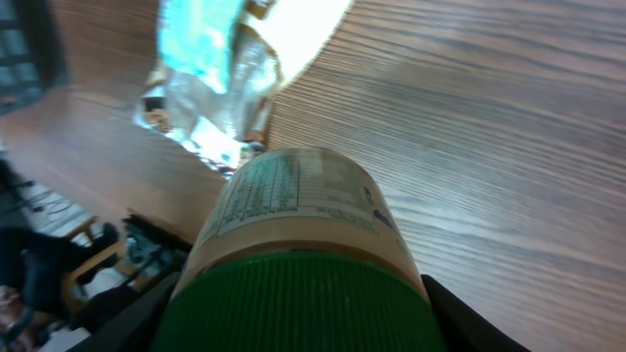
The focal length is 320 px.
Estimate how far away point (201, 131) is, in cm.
30.3
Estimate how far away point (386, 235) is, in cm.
7.7
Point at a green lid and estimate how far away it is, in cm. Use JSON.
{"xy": [291, 301], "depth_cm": 5.4}
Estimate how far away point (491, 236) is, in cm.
25.0
